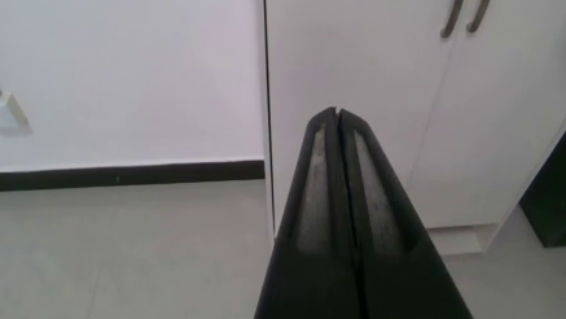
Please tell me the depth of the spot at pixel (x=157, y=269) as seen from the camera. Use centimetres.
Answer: 113.0
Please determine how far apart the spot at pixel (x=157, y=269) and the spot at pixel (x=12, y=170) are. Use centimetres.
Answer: 51.7
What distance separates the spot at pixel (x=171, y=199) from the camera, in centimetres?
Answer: 125.7
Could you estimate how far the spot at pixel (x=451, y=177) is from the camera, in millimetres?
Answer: 871
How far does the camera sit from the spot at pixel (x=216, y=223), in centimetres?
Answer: 121.0
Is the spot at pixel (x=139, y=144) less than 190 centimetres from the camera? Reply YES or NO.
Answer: YES
